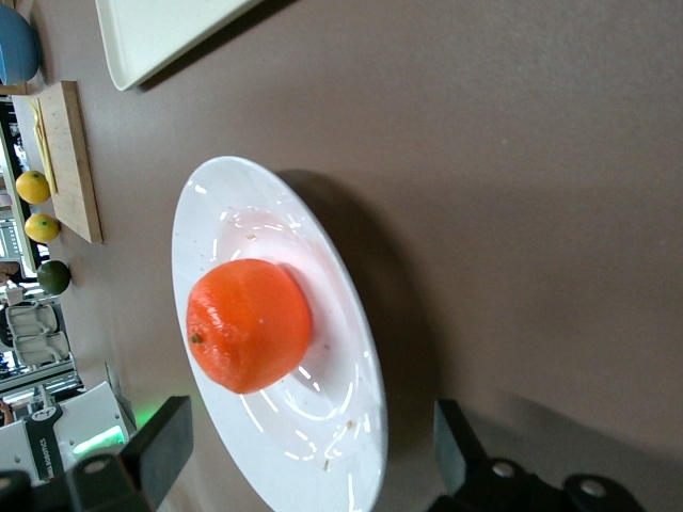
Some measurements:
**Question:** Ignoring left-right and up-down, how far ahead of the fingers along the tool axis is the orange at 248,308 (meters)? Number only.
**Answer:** 0.055

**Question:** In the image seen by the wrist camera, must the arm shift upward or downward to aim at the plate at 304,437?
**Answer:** down

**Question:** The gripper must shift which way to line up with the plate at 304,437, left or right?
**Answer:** left

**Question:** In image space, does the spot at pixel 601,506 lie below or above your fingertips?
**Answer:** below

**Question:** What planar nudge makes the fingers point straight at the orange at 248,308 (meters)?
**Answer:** left by 0.039; up by 0.027

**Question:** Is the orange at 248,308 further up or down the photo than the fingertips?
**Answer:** up

